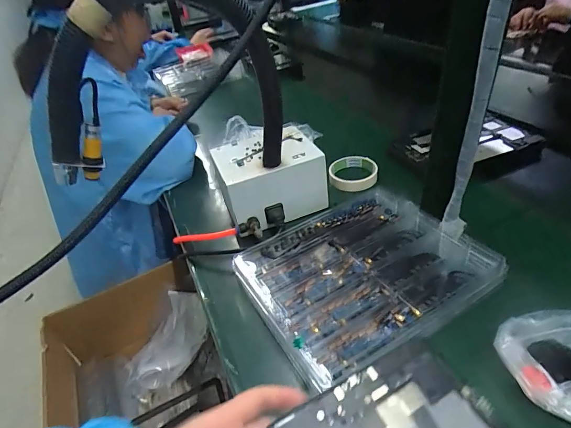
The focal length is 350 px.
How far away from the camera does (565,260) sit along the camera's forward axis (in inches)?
17.78

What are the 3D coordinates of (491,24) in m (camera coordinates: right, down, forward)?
(0.200, -0.184, 0.336)

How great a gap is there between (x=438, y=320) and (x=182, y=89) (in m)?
1.05

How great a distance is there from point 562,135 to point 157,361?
1086mm

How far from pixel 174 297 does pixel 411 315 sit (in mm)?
581

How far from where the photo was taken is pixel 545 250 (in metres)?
0.47

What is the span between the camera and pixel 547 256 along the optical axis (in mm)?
465

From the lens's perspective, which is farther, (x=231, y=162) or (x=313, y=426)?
(x=231, y=162)

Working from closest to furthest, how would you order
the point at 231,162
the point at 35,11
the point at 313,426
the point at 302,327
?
the point at 313,426
the point at 302,327
the point at 231,162
the point at 35,11

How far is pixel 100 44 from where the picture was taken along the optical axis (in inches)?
29.58

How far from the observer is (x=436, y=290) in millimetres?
402

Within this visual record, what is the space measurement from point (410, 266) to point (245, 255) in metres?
0.22

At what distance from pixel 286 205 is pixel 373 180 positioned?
0.17 m

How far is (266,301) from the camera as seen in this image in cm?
40.7

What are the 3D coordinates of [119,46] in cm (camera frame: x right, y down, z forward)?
(-36.3, -36.6, 75.6)

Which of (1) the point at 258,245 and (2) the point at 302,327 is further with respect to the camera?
(1) the point at 258,245

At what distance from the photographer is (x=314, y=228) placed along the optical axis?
51.0cm

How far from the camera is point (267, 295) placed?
0.41 meters

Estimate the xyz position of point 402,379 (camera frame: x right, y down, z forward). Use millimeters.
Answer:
(90, 128, 266)

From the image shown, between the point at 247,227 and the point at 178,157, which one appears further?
the point at 178,157

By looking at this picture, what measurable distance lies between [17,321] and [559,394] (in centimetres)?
182.4

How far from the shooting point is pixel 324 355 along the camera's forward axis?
1.193ft

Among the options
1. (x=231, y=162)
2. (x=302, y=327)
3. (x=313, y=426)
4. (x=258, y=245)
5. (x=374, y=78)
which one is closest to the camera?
(x=313, y=426)
